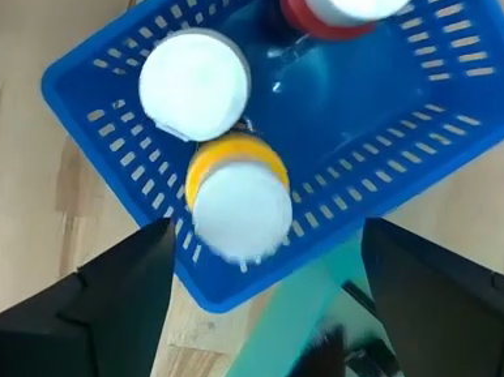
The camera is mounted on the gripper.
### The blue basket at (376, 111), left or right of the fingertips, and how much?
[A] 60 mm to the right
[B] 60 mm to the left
[A] 60 mm to the right

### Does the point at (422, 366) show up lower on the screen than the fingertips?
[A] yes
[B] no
[A] yes

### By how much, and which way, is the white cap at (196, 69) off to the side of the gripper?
19 mm to the left

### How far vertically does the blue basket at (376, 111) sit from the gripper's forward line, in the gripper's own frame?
7 mm up

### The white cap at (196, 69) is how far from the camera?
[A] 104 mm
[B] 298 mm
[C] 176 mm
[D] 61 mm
[A] 104 mm

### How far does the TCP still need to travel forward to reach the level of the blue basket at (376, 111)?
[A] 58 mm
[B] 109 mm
[B] 109 mm

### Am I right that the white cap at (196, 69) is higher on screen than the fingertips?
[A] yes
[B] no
[A] yes

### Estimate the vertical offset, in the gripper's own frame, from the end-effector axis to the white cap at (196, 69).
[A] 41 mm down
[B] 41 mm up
[B] 41 mm up

